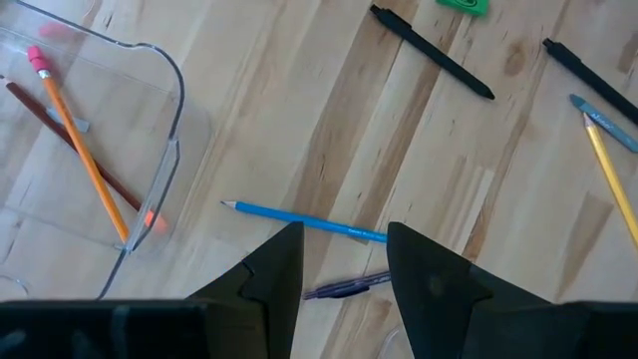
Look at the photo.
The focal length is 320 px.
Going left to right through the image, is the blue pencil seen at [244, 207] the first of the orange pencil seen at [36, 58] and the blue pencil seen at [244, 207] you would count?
no
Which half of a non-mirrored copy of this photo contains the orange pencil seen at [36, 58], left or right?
left
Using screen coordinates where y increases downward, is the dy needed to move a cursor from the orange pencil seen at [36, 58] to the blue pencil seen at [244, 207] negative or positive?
positive
